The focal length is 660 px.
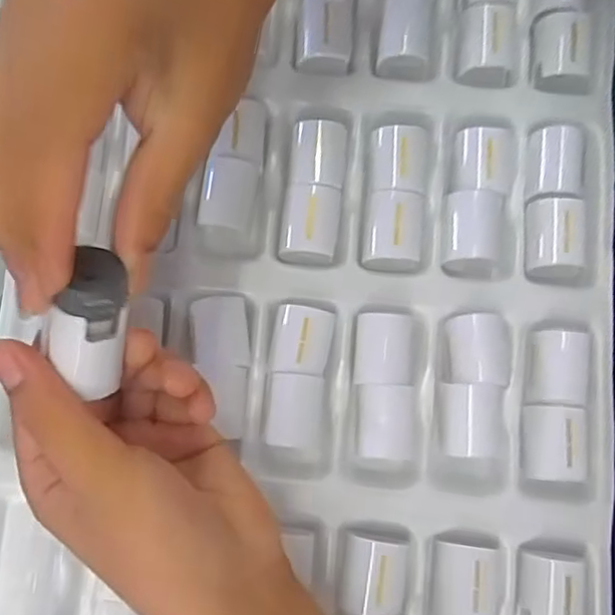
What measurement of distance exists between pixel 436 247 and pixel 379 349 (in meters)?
0.067

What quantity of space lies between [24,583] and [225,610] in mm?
158

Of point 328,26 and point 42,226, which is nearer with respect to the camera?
point 42,226

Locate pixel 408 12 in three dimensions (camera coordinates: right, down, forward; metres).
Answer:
(0.053, -0.157, 0.365)

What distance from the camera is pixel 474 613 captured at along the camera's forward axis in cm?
30.4

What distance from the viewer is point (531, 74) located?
0.376m

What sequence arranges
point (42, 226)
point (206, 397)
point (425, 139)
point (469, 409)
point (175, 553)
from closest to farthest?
point (42, 226), point (175, 553), point (206, 397), point (469, 409), point (425, 139)

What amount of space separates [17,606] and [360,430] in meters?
0.197

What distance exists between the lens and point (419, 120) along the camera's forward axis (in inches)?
14.50

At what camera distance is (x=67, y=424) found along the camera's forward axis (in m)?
0.222

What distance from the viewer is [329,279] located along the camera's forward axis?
13.63 inches

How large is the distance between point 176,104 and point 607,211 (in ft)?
0.801

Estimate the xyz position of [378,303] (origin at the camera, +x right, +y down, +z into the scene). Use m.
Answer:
(0.036, -0.002, 0.344)

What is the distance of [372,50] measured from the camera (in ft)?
1.218

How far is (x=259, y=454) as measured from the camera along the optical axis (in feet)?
1.062

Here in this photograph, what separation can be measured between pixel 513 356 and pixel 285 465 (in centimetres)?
12.6

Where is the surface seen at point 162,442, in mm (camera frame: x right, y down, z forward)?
(-61, 57, 268)

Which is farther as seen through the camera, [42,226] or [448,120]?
[448,120]

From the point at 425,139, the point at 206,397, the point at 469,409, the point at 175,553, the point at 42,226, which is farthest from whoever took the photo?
the point at 425,139

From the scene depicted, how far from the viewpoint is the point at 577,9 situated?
1.214ft

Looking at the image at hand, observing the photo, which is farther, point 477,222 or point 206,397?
point 477,222

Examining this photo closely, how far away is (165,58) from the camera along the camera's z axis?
0.211 m

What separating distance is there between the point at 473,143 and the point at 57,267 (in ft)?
0.778
